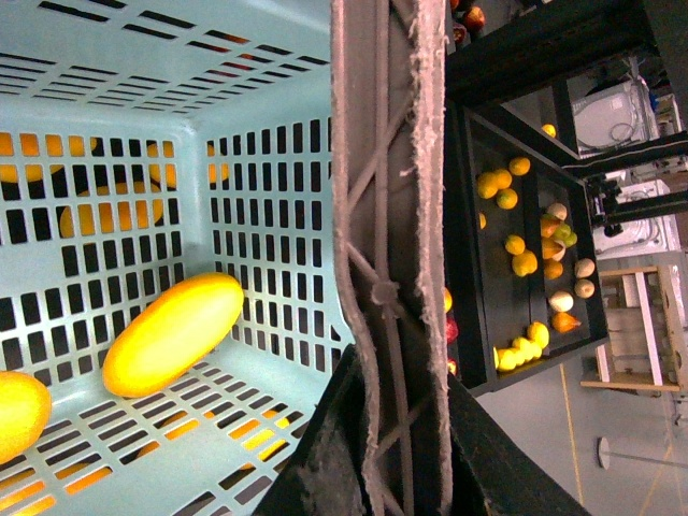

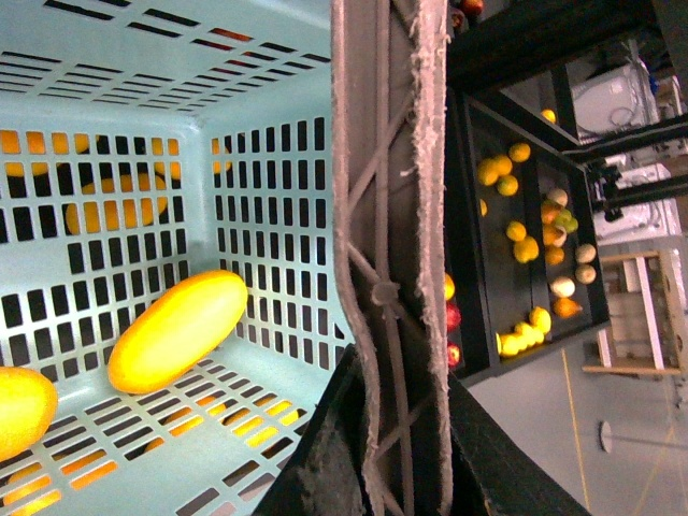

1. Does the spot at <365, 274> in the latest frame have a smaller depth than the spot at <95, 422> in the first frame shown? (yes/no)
Yes
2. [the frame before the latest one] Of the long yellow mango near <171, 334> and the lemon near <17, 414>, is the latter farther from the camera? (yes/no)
No
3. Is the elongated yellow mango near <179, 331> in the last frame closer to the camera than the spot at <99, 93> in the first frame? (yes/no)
No
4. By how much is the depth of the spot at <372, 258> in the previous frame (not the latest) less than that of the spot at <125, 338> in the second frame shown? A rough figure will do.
0.23 m
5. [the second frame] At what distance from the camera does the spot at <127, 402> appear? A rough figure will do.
About 0.31 m
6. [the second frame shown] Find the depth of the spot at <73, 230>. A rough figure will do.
About 0.30 m
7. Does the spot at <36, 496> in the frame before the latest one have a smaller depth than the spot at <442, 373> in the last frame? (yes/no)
No
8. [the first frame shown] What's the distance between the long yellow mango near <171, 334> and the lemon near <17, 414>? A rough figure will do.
About 0.10 m
